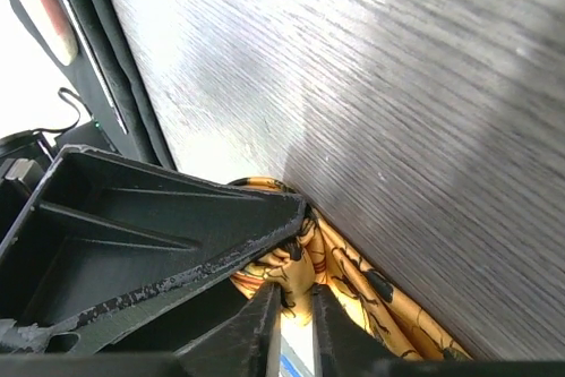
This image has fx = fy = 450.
Question: How far is the yellow fabric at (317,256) laterally from where the fingertips are?
Answer: right 7 mm

Question: Need depth of the yellow fabric from the camera.
Answer: 146 mm

